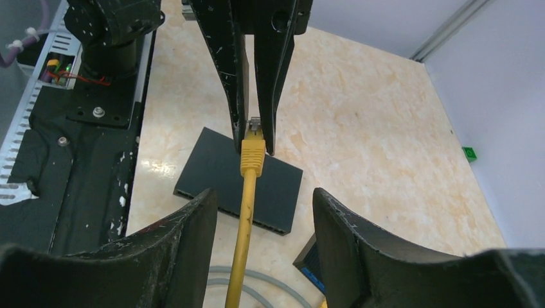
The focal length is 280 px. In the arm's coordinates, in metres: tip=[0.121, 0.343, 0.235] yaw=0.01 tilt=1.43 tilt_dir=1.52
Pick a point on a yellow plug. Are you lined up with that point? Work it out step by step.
Yellow plug: at (252, 153)
Where the gripper would land if it went straight down: (191, 264)
Gap right in the picture ≈ -0.010 m (as if seen from straight overhead; perspective puts the point's pixel right of the landing spot)
Gap up in the picture ≈ 0.020 m
Picture right, in the arm's axes = (cos(yaw), sin(yaw)) = (cos(0.01), sin(0.01)) = (1.000, 0.010)
Picture up, in the arm's axes = (-sin(yaw), cos(yaw)) = (-0.010, 1.000)
Move = gap right * picture right + gap up * picture up = -0.010 * (1.000, 0.010) + 0.020 * (-0.010, 1.000) = (-0.010, 0.020) m
Target = tip + move = (0.121, 0.343) + (-0.010, 0.020) = (0.111, 0.363) m
Distance to move = sqrt((-0.010)^2 + 0.020^2) = 0.022 m
Lined up (within 0.02 m)? 0.022 >= 0.02, so no
